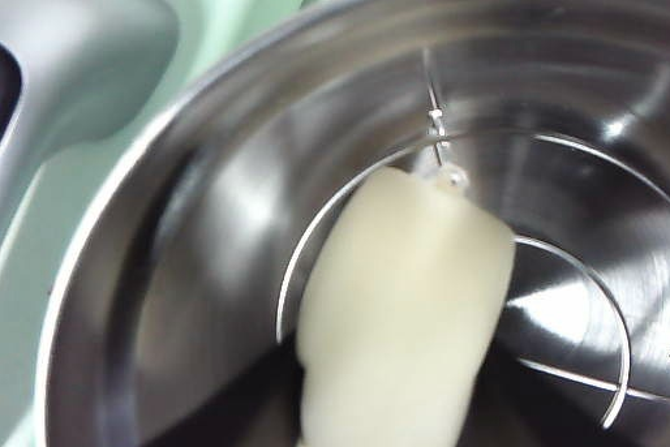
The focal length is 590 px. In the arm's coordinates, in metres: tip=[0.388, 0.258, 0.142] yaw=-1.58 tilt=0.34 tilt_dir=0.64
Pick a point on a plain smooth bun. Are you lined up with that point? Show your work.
Plain smooth bun: at (402, 325)
Spot straight below the gripper: (389, 346)
Offset right in the picture ≈ 0.008 m
Offset up in the picture ≈ 0.014 m
Picture right, in the arm's axes = (cos(yaw), sin(yaw)) = (cos(-1.58), sin(-1.58)) = (-0.009, -1.000)
Picture up, in the arm's axes = (-sin(yaw), cos(yaw)) = (1.000, -0.009)
Move = offset right × picture right + offset up × picture up = 0.008 × (-0.009, -1.000) + 0.014 × (1.000, -0.009) = (0.014, -0.008) m
New position = tip + move = (0.388, 0.258) + (0.014, -0.008) = (0.402, 0.250) m
Length of the move = √(0.014² + (-0.008)²) = 0.016 m
Lined up (within 0.02 m)? 0.016 < 0.02, so yes
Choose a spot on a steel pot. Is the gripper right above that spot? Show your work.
Steel pot: at (205, 155)
Spot straight below the gripper: (389, 346)
Offset right in the picture ≈ -0.026 m
Offset up in the picture ≈ 0.040 m
Picture right, in the arm's axes = (cos(yaw), sin(yaw)) = (cos(-1.58), sin(-1.58)) = (-0.009, -1.000)
Picture up, in the arm's axes = (-sin(yaw), cos(yaw)) = (1.000, -0.009)
Move = offset right × picture right + offset up × picture up = -0.026 × (-0.009, -1.000) + 0.040 × (1.000, -0.009) = (0.040, 0.026) m
New position = tip + move = (0.388, 0.258) + (0.040, 0.026) = (0.428, 0.284) m
Length of the move = √(0.040² + 0.026²) = 0.048 m
Lined up (within 0.02 m)? 0.048 ≥ 0.02, so no
